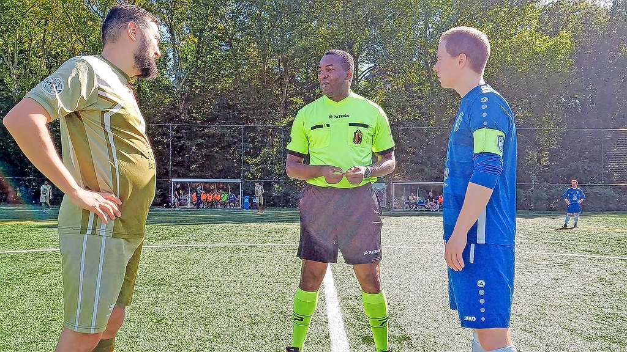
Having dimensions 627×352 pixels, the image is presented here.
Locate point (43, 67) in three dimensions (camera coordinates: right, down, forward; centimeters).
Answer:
(-1774, -715, 3028)

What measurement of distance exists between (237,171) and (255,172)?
1.15 metres

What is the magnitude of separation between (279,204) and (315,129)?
21373mm

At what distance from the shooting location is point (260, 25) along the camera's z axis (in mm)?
27406

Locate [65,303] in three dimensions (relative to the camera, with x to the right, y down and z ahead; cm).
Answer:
(-111, 57, 206)

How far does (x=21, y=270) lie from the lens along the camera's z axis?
642 cm

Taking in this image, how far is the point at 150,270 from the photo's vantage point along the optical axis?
648 centimetres

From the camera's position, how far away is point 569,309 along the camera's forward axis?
4621 mm

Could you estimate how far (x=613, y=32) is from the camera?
3669cm

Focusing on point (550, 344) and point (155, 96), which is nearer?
point (550, 344)

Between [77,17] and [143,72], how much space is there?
3117cm

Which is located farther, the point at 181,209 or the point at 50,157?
the point at 181,209

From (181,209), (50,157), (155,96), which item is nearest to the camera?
(50,157)

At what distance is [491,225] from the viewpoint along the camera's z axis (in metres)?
2.18

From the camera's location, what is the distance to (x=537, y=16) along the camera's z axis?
34.5m

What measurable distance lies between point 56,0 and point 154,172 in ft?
107

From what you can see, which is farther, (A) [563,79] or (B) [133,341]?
(A) [563,79]

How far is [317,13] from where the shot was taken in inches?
1082

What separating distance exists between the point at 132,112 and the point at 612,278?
6.55 meters

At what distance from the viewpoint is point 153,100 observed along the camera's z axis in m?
28.1

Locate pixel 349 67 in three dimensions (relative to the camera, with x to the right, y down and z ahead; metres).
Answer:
(0.26, -0.79, 3.34)

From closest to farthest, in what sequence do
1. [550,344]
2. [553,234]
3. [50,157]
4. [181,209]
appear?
[50,157] < [550,344] < [553,234] < [181,209]

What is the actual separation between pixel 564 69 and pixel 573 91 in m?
5.13
